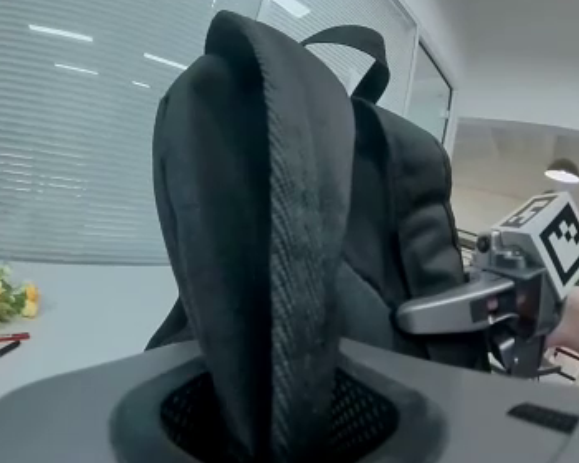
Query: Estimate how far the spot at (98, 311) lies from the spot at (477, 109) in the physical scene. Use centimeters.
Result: 296
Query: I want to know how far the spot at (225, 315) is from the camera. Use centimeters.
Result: 8
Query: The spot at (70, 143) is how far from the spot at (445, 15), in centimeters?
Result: 271
